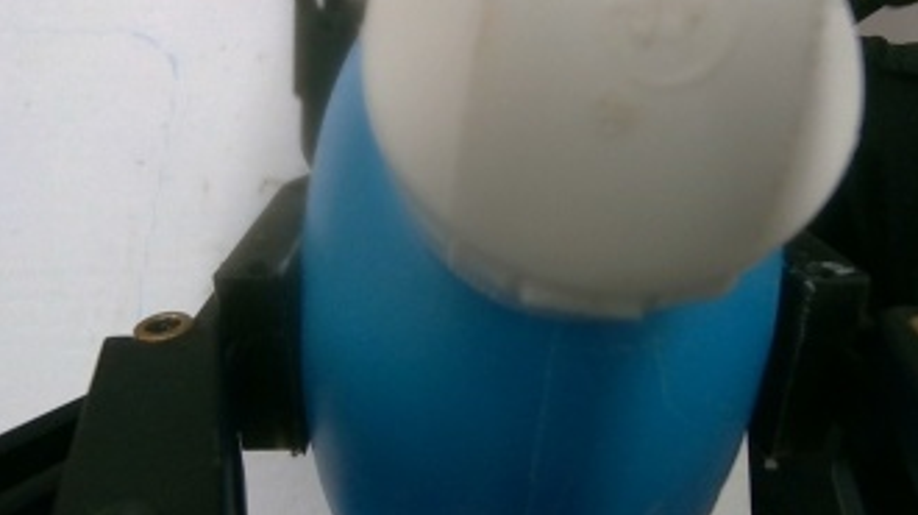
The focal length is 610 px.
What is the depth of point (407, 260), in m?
0.068
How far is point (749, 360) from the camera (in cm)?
7.4
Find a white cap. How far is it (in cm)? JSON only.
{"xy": [613, 57], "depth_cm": 5.6}
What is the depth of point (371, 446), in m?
0.075
